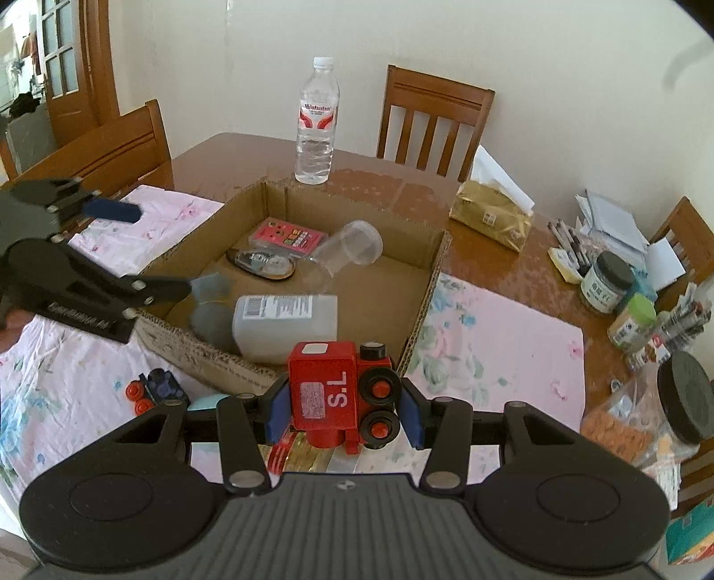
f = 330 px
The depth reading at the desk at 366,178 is 0.57 m.
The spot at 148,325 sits 0.25 m from the camera.
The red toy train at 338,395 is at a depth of 0.12 m.
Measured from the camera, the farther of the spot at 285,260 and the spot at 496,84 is the spot at 496,84.
